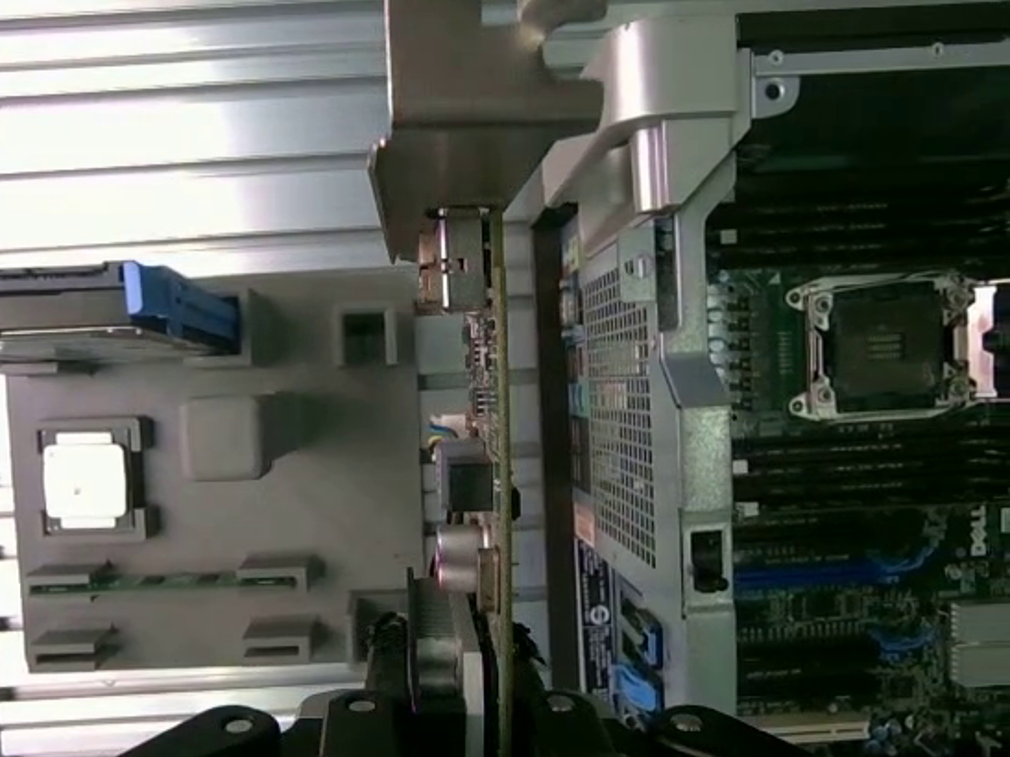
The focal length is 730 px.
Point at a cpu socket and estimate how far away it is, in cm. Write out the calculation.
Pixel: (885, 336)
Edges: (807, 350), (967, 345)
Size in pixels = √((967 − 807)² + (350 − 345)²) = 160 px
True size ≈ 8.2 cm
Depth = focal length × true size / size in pixels = 730 × 8.2 / 160 = 37.4 cm
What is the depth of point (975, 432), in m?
0.374
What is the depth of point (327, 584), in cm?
39.3
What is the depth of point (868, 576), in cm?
37.8
